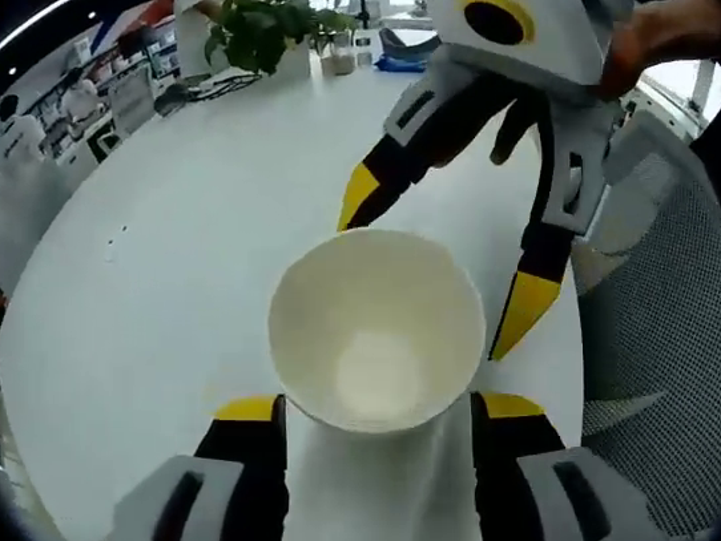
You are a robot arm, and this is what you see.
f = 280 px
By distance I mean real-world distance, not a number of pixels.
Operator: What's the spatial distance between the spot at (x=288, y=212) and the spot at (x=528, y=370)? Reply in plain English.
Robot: Estimated: 0.279 m.
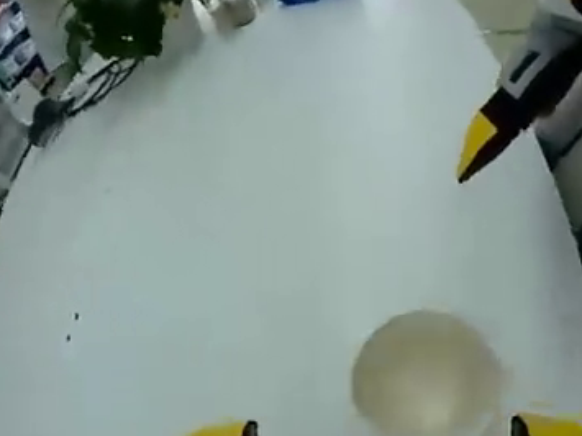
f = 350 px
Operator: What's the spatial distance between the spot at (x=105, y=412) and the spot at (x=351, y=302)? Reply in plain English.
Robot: Estimated: 0.314 m.
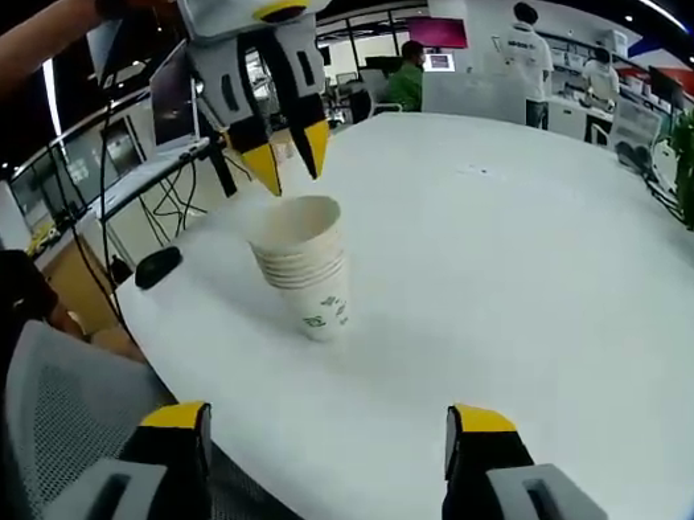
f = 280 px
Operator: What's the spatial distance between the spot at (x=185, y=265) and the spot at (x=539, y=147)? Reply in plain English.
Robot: Estimated: 0.916 m.
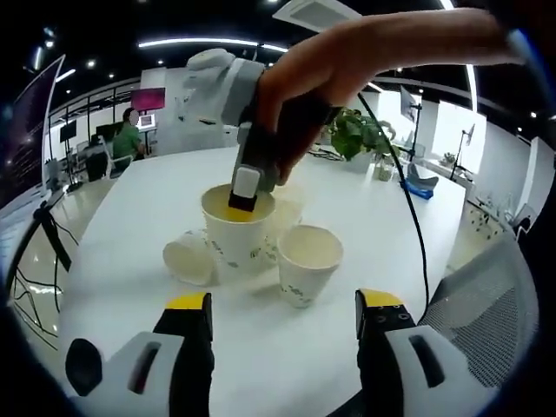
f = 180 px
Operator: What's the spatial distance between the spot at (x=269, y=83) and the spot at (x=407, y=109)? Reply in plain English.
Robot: Estimated: 2.293 m.
